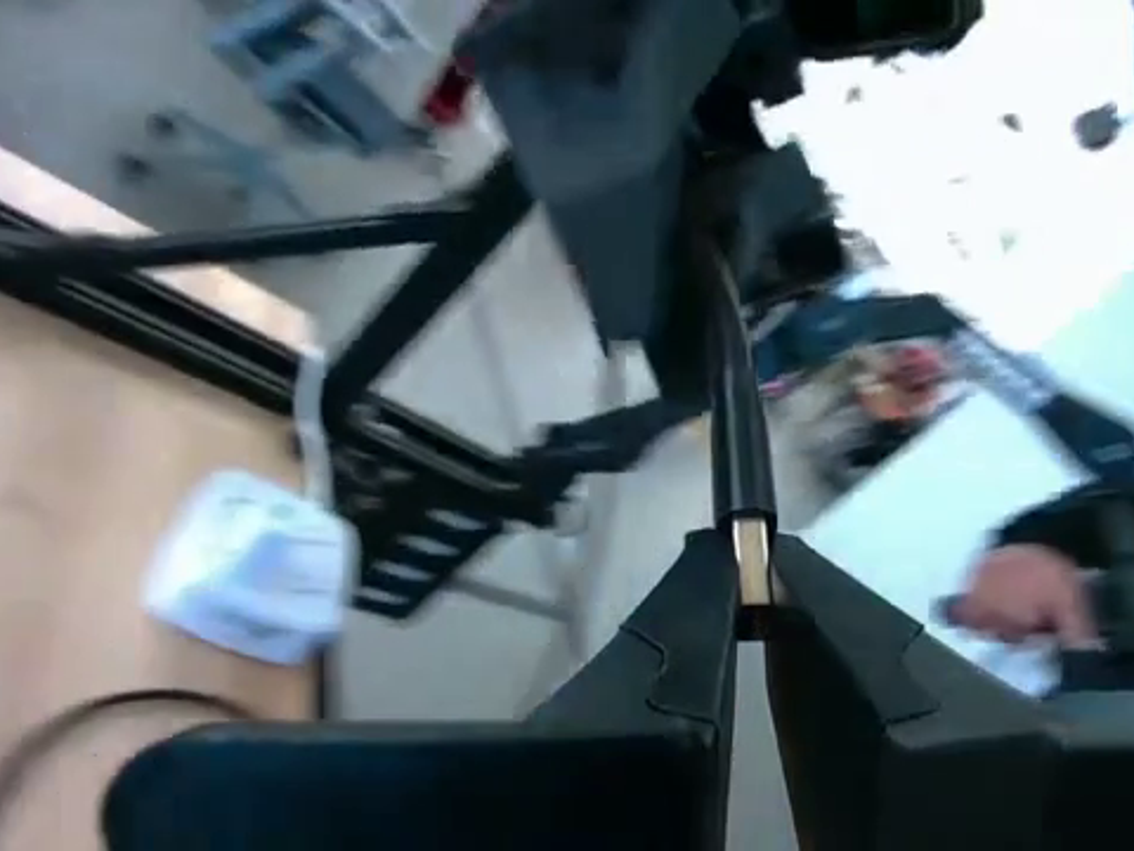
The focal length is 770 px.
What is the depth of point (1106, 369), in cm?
282.9
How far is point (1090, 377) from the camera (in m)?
2.860
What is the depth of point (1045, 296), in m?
3.478
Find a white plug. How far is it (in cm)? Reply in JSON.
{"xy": [256, 554], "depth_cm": 46.0}
